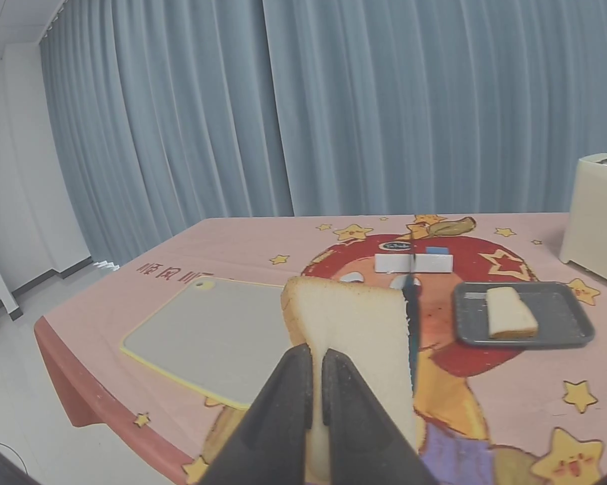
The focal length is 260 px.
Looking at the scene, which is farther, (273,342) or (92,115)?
(92,115)

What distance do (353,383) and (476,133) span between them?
1074mm

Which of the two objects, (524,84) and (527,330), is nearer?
(527,330)

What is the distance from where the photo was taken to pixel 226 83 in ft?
3.624

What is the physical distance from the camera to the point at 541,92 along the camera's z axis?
0.639 m

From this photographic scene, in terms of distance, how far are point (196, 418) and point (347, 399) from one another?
0.753 ft

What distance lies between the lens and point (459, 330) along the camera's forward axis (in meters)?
0.247

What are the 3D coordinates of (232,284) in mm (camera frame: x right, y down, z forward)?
(-121, 72, 439)

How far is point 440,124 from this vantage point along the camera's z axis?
0.854m

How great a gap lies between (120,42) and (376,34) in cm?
173.0

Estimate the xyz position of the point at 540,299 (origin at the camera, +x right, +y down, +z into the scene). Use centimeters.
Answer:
(29.0, 7.8, 24.6)

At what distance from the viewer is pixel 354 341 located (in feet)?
0.336

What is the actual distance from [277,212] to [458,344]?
3.695ft

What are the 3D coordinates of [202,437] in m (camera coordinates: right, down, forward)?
(-0.093, 0.180, 0.201)

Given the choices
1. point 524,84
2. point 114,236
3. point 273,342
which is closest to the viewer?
point 273,342

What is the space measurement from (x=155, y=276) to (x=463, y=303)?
0.558 metres

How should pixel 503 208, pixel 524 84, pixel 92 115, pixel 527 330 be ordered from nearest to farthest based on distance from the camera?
1. pixel 527 330
2. pixel 524 84
3. pixel 503 208
4. pixel 92 115

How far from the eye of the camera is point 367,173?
1.074 m

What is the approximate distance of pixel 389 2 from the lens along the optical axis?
0.705 meters

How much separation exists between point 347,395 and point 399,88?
1.067m

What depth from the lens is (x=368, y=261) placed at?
432 mm

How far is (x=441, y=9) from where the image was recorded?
2.121 ft

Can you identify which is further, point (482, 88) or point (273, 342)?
point (482, 88)
